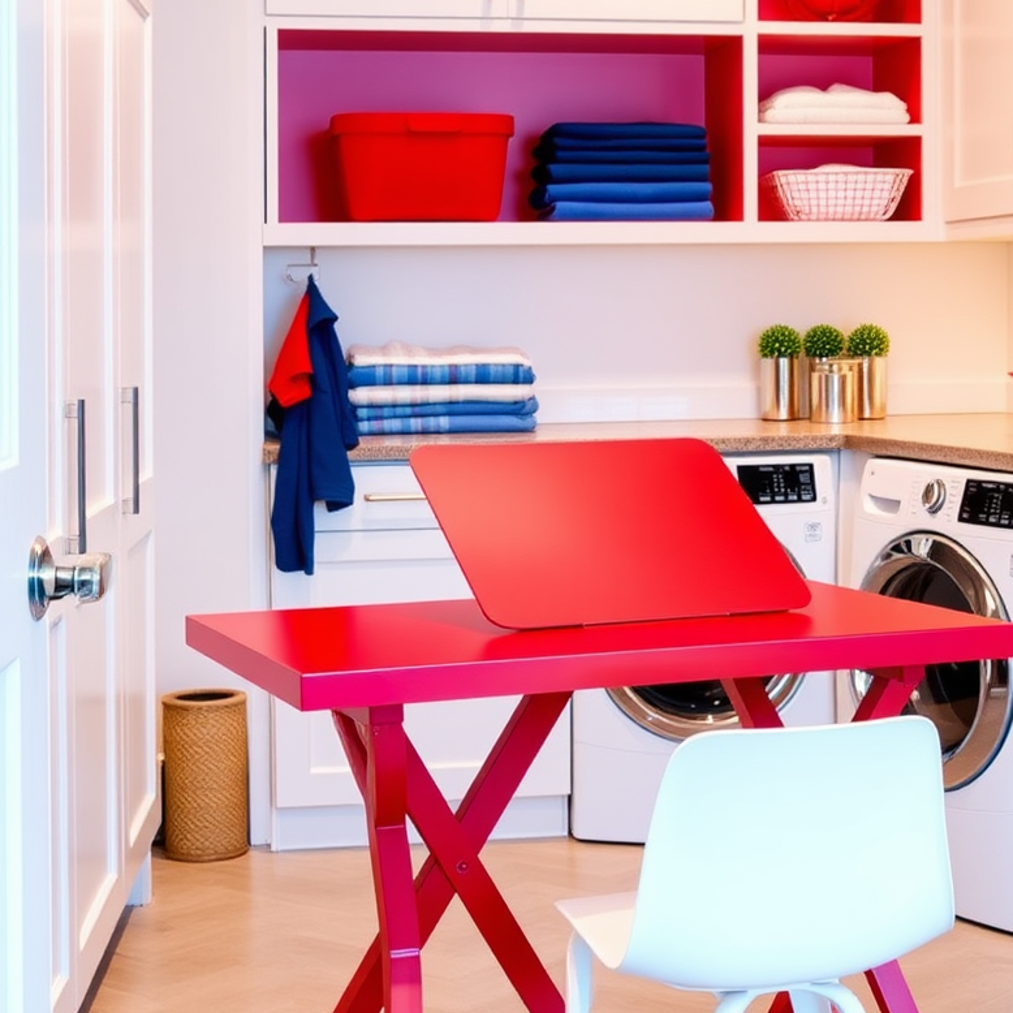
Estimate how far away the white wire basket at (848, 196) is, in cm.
439.1
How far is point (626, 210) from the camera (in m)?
4.324
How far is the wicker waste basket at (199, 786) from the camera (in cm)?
407.8
